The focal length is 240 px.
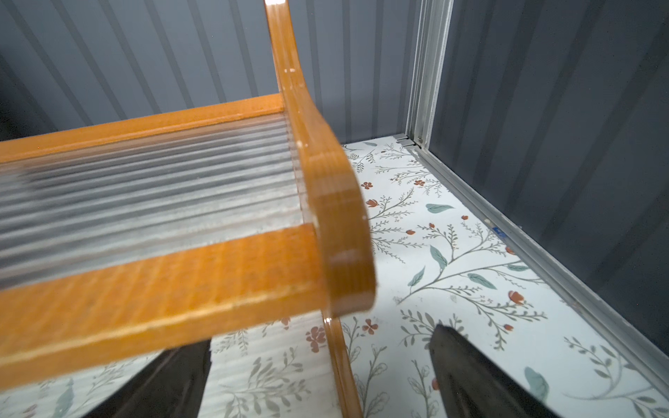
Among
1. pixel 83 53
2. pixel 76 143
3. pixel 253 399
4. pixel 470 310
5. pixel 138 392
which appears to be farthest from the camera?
pixel 83 53

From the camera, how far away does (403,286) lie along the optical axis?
0.744 feet

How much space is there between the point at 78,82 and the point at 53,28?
6.6 cm

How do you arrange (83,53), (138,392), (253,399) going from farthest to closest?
(83,53), (253,399), (138,392)

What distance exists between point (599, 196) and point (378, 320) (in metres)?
0.252

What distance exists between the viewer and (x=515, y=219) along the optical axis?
12.99 inches

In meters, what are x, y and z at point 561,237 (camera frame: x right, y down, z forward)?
(0.262, 0.031, 0.286)

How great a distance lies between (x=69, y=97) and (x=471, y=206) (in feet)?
2.070

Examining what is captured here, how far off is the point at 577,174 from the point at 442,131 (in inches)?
8.07

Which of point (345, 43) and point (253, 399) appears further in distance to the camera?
point (345, 43)

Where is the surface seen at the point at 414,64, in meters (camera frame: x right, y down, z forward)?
(0.150, -0.257, 0.450)

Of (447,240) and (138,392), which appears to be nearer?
(138,392)

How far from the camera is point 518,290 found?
21.9 cm

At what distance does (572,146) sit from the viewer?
0.259m

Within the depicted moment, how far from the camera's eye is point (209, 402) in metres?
0.163

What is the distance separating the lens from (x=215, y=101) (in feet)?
1.359

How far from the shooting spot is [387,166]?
0.393m

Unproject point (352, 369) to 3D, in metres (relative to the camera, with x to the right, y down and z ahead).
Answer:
(0.013, 0.111, 0.177)

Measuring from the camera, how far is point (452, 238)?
0.881ft

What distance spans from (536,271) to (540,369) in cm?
9.0

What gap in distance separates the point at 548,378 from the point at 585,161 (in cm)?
20.5

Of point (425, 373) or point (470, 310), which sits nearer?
point (425, 373)

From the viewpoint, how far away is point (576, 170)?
26.1cm
